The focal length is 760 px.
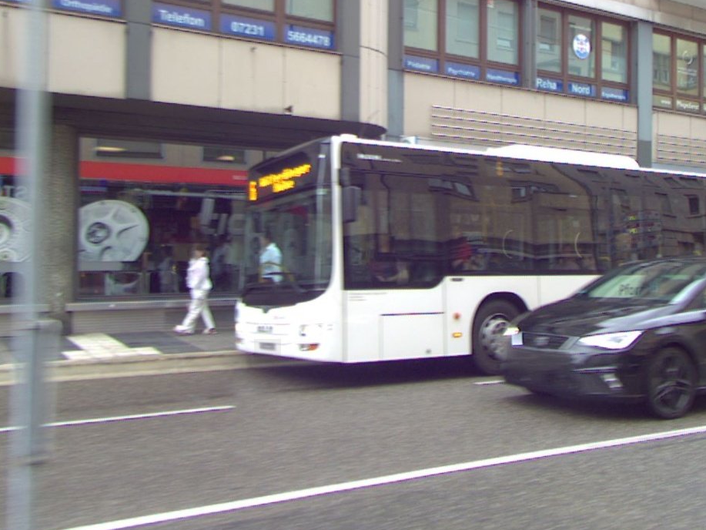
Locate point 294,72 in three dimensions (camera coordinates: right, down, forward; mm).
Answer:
(-968, -3046, 12324)

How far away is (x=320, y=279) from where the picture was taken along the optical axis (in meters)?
8.56

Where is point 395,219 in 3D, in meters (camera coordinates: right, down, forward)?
(0.56, -0.58, 10.02)

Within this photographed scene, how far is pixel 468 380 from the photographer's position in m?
9.47

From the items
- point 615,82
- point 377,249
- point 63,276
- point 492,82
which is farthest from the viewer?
point 615,82

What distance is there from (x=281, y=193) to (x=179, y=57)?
343 cm

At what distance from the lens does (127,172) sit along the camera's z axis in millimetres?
12408

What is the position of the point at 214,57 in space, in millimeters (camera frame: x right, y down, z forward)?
(-2156, -3104, 11679)

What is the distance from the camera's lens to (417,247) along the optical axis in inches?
369

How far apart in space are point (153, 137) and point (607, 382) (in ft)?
27.6

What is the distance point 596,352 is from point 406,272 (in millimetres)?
2698

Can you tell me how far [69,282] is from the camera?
11895 mm

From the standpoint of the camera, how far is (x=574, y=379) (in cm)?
717

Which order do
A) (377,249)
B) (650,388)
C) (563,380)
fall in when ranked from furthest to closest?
1. (377,249)
2. (563,380)
3. (650,388)

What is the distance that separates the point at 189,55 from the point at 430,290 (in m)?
5.41

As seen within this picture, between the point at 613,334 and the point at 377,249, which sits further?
the point at 377,249

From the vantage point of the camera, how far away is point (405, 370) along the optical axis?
10232 mm

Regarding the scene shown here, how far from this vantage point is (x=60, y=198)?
11672 millimetres

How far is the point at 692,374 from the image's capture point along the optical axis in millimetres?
6898

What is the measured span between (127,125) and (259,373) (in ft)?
15.0

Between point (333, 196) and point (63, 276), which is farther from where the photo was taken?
point (63, 276)

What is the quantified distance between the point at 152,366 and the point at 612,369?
580 centimetres
